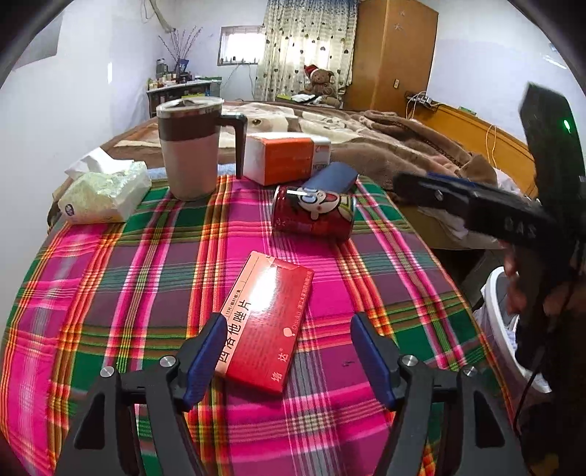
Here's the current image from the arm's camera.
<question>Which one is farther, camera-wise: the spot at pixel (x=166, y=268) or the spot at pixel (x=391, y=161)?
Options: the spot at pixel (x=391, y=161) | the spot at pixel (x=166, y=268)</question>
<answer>the spot at pixel (x=391, y=161)</answer>
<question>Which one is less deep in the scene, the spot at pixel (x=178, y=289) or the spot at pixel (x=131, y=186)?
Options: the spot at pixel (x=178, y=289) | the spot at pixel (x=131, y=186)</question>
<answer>the spot at pixel (x=178, y=289)</answer>
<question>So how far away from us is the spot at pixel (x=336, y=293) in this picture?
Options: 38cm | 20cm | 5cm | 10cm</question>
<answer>20cm</answer>
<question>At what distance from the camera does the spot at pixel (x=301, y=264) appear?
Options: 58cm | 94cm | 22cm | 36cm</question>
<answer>22cm</answer>
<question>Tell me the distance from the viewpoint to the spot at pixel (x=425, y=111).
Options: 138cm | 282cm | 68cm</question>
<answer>138cm</answer>
